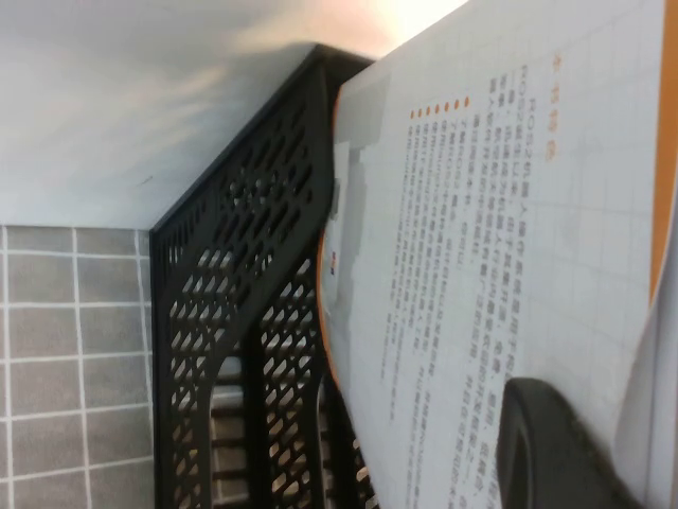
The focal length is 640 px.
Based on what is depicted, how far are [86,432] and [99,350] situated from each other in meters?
0.065

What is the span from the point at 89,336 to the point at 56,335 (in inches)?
0.97

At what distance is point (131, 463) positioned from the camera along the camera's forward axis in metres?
0.503

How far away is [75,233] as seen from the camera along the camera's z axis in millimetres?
543

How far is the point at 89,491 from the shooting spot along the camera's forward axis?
480mm

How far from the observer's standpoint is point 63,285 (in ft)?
1.720

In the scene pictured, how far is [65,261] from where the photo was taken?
53.2 cm

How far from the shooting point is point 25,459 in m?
0.466

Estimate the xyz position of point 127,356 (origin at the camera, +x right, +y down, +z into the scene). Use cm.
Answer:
(-17.1, 7.7, 53.2)

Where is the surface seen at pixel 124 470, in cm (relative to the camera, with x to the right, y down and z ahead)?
(-16.3, 16.0, 49.9)

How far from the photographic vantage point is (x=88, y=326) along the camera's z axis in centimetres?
52.4

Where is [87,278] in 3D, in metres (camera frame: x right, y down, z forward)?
(-0.206, 0.012, 0.537)

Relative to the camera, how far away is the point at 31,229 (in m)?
0.524

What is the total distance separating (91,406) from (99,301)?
0.086 meters

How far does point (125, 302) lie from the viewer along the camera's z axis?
547mm
